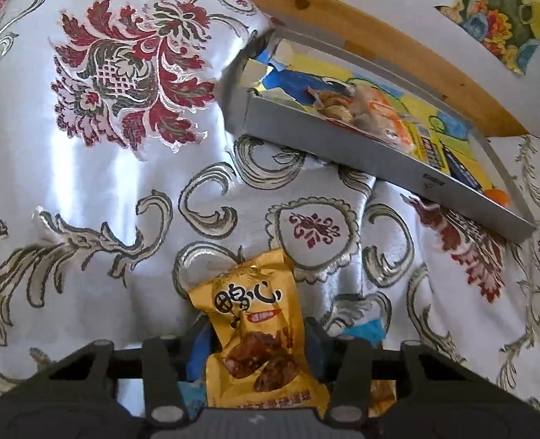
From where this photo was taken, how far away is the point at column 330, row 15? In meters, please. It's about 0.367 meters away.
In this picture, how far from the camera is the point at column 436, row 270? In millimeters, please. About 215 millimeters.
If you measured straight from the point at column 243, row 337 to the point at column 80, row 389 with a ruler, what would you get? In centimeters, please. About 8.3 centimeters.
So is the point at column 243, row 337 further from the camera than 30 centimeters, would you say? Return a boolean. false
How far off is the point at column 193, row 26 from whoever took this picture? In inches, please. 9.2 inches.
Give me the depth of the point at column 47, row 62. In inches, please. Roughly 5.6 inches from the viewpoint.
